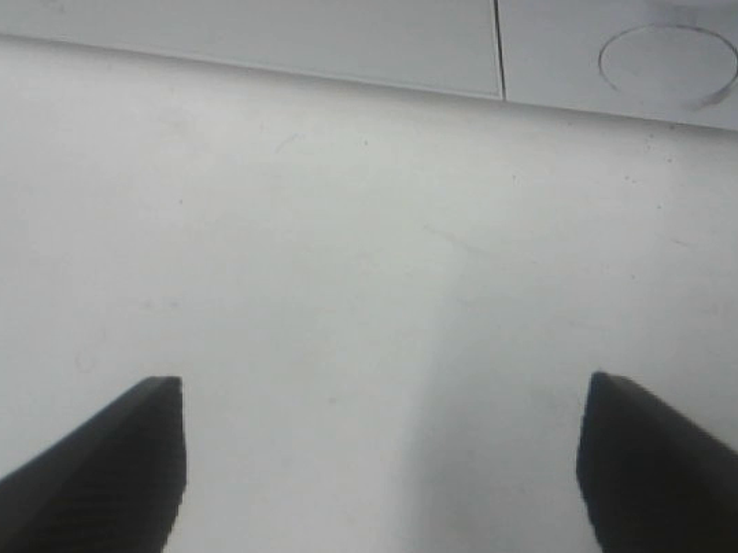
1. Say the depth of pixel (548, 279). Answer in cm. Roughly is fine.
Approx. 22 cm.
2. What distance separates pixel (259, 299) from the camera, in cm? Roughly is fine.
Approx. 24 cm.
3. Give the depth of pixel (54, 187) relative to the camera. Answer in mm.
Approx. 283 mm.
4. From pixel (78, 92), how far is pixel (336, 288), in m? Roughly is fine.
Approx. 0.15 m.
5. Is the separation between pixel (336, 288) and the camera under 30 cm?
Yep.
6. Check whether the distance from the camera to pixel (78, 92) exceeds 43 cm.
Nope.
